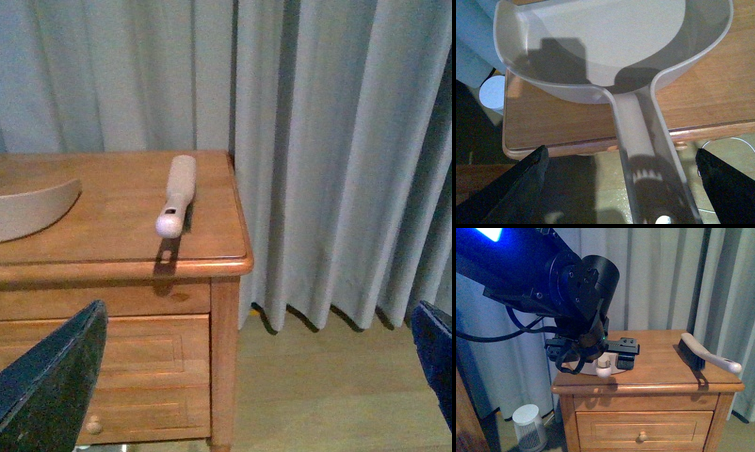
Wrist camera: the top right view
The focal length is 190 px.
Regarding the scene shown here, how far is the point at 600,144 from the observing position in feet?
0.60

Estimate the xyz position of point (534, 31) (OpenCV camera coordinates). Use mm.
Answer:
(-88, -103, 229)

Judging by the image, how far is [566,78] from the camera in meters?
0.21

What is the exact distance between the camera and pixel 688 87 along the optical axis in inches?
7.54

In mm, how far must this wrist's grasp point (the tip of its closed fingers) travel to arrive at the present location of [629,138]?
17

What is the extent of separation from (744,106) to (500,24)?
256 mm

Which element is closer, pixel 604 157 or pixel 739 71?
pixel 739 71

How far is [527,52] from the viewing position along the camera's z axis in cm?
21.9

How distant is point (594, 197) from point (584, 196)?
0.04 m

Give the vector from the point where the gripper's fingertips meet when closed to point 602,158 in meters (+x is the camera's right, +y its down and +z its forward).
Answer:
(-0.017, 0.136, 0.566)

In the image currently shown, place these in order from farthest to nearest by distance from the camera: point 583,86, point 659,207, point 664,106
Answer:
1. point 664,106
2. point 583,86
3. point 659,207

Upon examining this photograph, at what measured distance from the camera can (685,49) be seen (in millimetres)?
203

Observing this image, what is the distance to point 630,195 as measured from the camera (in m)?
0.09

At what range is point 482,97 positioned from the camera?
0.58 m

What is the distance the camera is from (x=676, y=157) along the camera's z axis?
9.3cm

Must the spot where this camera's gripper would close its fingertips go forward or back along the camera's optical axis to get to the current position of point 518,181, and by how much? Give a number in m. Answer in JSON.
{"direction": "back", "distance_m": 0.028}

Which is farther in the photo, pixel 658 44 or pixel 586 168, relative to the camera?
pixel 586 168

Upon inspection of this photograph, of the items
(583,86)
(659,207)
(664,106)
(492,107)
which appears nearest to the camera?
(659,207)

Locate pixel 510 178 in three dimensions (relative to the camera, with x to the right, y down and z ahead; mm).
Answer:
(-38, 26, 75)

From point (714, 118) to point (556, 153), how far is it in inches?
6.32

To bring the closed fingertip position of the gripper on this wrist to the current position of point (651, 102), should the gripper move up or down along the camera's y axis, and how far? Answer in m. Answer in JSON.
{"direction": "up", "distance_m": 0.028}

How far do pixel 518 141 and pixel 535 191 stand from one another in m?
0.12

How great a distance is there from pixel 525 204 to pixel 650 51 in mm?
189

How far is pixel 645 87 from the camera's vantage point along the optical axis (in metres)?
0.13

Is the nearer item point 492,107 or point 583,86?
point 583,86

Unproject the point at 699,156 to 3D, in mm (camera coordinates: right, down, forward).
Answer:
(52, 23, 103)
